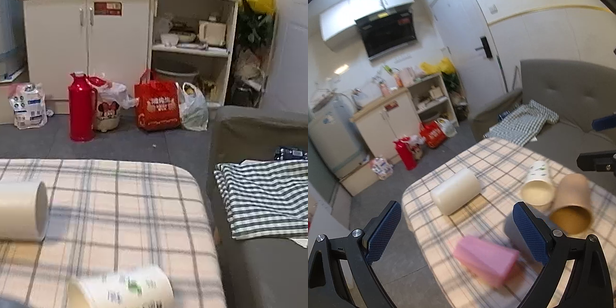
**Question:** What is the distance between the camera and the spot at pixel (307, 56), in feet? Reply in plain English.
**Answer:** 4.9 ft from the camera.

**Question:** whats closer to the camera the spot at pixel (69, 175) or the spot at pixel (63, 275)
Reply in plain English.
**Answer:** Looks like the spot at pixel (63, 275).

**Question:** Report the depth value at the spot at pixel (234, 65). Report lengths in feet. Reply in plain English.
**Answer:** Looks like 6.6 ft.

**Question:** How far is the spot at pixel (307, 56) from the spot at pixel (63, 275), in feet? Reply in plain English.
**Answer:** Just about 5.4 ft.

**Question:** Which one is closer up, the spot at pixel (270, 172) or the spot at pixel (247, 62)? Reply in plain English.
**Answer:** The spot at pixel (270, 172), by the look of it.

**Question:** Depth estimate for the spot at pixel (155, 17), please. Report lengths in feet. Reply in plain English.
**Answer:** 5.7 ft or so.

